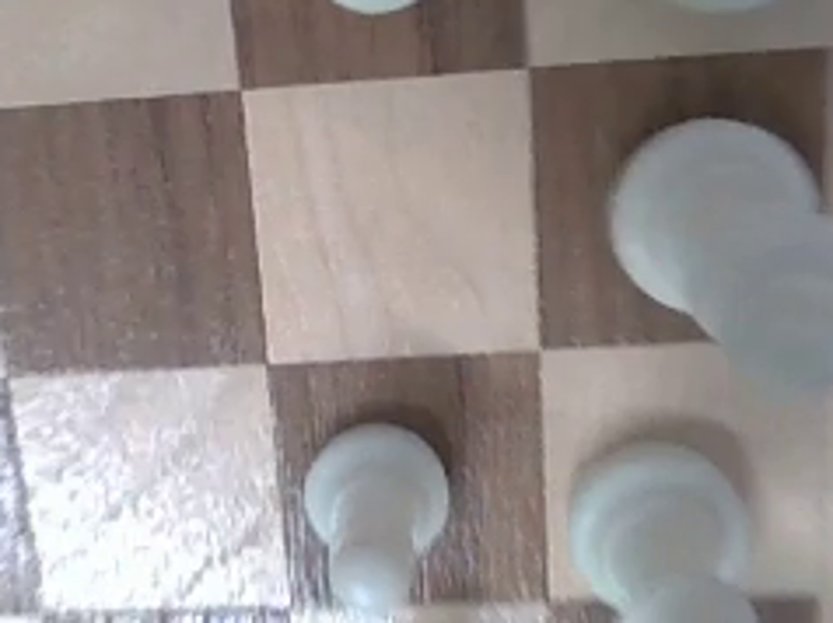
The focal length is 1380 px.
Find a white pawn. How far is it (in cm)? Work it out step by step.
Pixel: (376, 495)
Opposite edges: (332, 587), (410, 431)
Span in pixels = sqrt((410 - 332)^2 + (587 - 431)^2) = 174 px
Actual span ≈ 1.9 cm
Distance from the camera = focal length * actual span / span in pixels = 1380 * 1.9 / 174 = 15.1 cm
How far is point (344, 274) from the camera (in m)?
0.148
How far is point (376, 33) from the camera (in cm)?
14.0
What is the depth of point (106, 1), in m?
0.142
